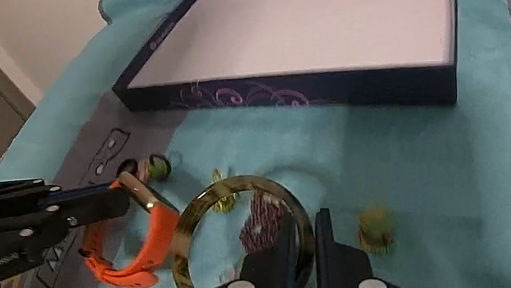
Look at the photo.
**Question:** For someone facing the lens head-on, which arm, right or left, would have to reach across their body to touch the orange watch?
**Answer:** left

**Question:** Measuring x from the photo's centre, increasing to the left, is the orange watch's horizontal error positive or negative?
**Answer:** positive

